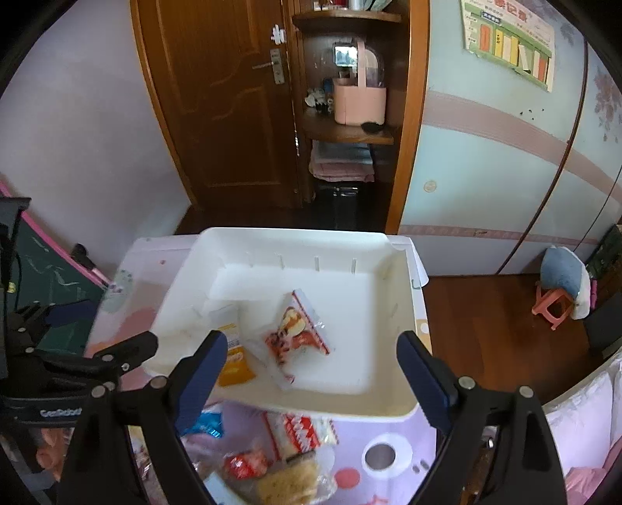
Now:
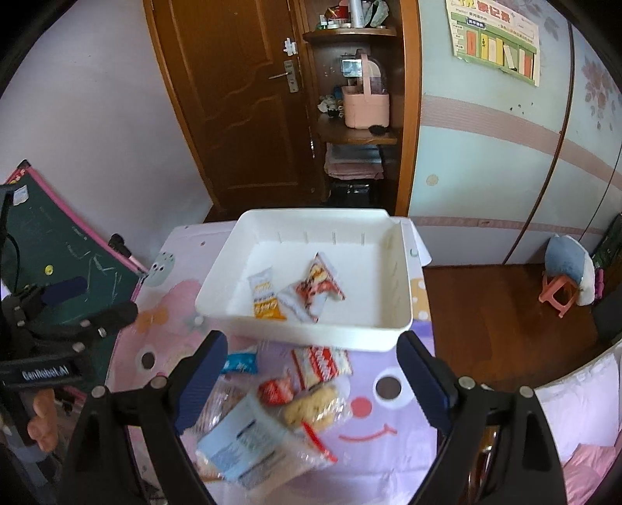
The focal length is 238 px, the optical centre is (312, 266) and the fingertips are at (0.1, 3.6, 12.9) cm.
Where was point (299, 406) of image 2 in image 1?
[274, 482]
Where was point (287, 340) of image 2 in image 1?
[256, 404]
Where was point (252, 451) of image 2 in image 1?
out of view
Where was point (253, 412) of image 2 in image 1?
[221, 491]
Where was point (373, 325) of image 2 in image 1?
[364, 386]
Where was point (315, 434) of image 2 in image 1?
out of view
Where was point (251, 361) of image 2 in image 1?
[216, 424]
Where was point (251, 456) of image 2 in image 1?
out of view
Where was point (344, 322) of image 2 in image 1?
[327, 386]
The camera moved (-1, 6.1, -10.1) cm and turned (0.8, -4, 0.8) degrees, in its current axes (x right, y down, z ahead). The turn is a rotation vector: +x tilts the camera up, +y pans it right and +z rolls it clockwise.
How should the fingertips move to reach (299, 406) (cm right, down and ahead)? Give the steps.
In image 1: (274, 482)
Lens distortion: too large to triangulate
Depth ~ 28.6 cm
Right of the camera ~ -1.7 cm
Down from the camera ~ 19.1 cm
Offset = (right, down, depth) - fingertips = (-1.7, 19.1, 28.6) - (0.1, 3.6, 12.9) = (-1.8, 15.5, 15.7) cm
Would the fingertips close on that exact spot? no
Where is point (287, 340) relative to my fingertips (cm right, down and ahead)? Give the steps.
In image 1: (256, 404)
Lens distortion: too large to triangulate
Depth ~ 35.2 cm
Right of the camera ~ -3.8 cm
Down from the camera ~ 11.3 cm
Offset = (right, down, depth) - fingertips = (-3.8, 11.3, 35.2) - (0.1, 3.6, 12.9) = (-3.9, 7.7, 22.3) cm
Would the fingertips close on that exact spot? no
